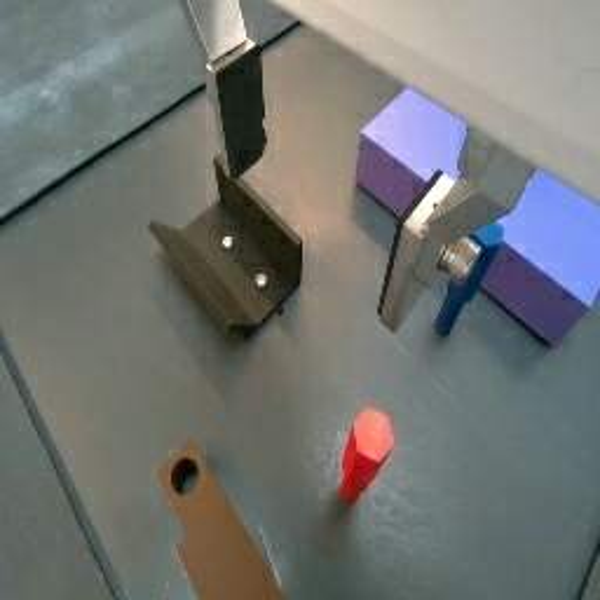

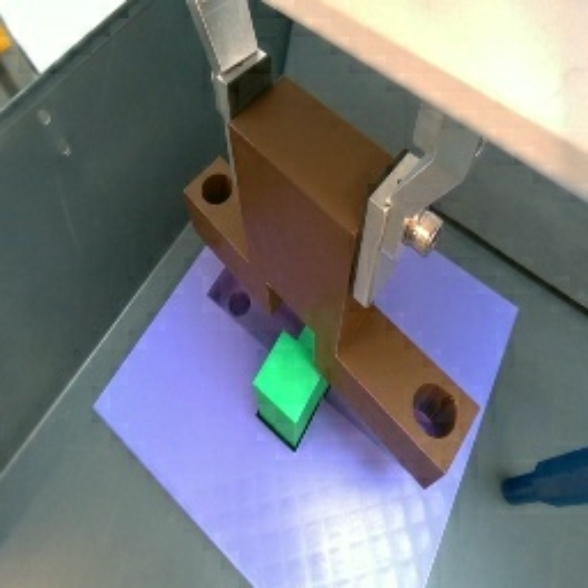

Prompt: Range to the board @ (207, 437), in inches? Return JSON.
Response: {"result_in": 9.6}

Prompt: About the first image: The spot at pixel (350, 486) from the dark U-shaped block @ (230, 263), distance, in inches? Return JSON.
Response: {"result_in": 7.7}

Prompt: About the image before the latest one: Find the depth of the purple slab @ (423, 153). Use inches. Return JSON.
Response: {"result_in": 14.1}

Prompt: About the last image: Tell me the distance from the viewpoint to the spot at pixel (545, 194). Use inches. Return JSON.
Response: {"result_in": 12.7}

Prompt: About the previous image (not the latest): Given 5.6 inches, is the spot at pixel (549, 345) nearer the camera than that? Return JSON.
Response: {"result": false}

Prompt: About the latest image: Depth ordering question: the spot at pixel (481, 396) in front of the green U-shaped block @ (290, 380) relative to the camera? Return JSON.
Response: {"result": false}

